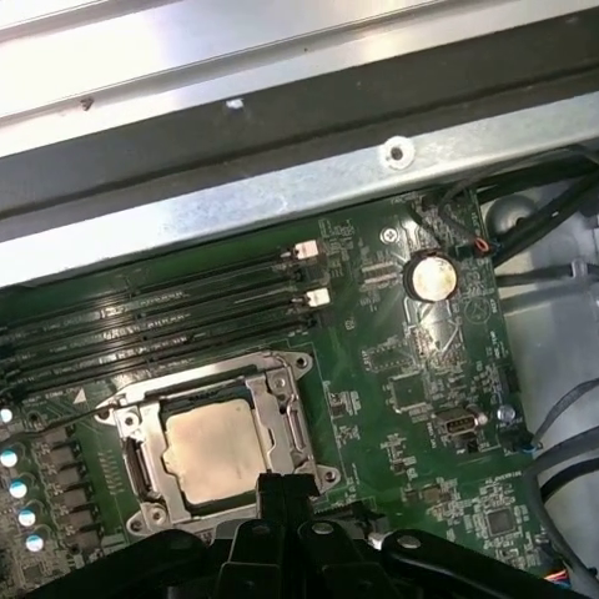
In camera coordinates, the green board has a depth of 23.2 centimeters.
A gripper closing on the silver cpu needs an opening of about 4.5 centimeters.
